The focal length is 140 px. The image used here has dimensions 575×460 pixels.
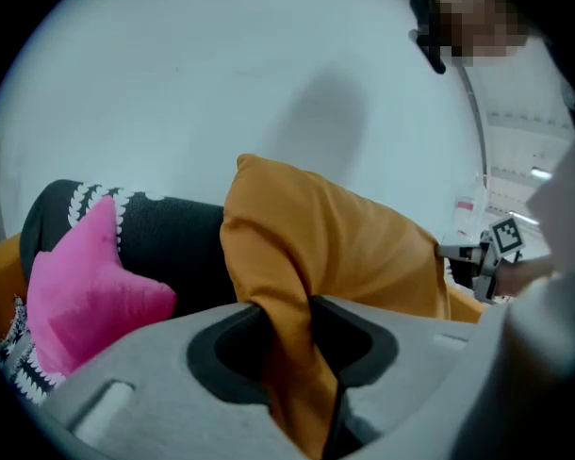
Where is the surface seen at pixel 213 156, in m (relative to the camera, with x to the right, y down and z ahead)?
(-0.150, -0.149, 0.252)

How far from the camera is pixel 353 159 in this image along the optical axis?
347mm

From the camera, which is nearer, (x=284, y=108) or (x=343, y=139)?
(x=284, y=108)

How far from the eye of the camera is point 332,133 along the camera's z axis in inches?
12.04

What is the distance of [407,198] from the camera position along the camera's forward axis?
1.563 ft

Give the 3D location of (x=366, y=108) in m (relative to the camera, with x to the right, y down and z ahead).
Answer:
(0.224, -0.353, 0.303)

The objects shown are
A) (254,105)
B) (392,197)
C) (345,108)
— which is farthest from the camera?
(392,197)

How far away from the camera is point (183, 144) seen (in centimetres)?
22.4

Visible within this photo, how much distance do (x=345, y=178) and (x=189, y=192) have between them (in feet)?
1.243

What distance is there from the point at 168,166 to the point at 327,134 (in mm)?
363

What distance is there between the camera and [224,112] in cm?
22.8

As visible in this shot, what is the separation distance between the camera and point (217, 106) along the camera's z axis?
0.218 metres

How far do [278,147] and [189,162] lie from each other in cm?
18.7

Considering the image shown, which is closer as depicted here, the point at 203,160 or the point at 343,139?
the point at 203,160

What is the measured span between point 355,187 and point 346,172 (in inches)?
2.20

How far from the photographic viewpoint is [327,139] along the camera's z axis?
309 millimetres

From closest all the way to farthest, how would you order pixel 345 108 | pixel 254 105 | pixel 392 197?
pixel 254 105, pixel 345 108, pixel 392 197

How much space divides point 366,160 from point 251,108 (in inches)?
13.11

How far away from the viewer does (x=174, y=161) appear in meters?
0.229

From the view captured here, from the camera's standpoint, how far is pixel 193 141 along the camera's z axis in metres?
0.229

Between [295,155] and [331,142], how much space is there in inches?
4.06

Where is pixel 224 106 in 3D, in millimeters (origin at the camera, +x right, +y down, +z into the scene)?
(-129, -251, 222)

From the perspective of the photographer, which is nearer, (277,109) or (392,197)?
(277,109)
